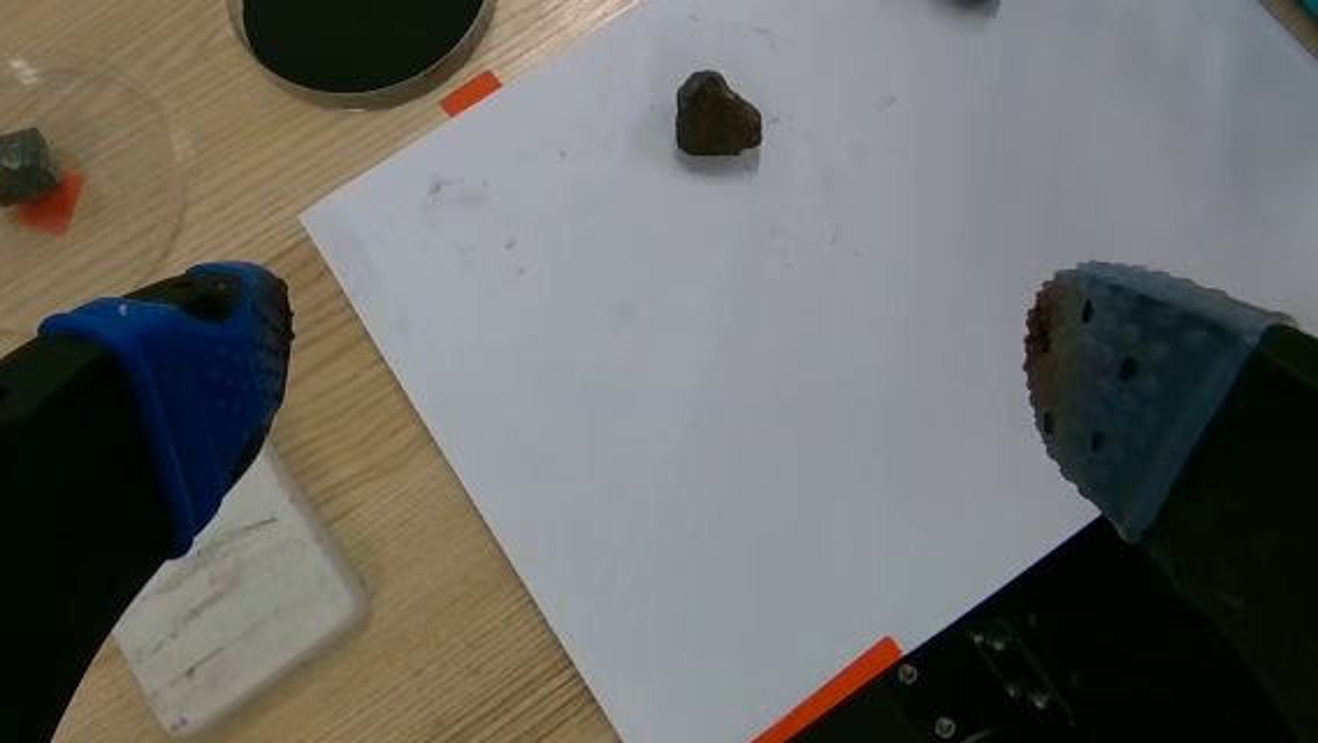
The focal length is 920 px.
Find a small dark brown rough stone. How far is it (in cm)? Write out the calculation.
Pixel: (715, 114)
Endpoints: (676, 113), (759, 113)
Size in the image = 759 - 676 = 83 px
Actual size ~ 2.5 cm
Depth = focal length * actual size / size in the image = 920 * 2.5 / 83 = 27.7 cm
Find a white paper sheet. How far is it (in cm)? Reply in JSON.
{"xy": [808, 437], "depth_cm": 26.7}
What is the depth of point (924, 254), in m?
0.28
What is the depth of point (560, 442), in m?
0.27
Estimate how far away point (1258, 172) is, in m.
0.28
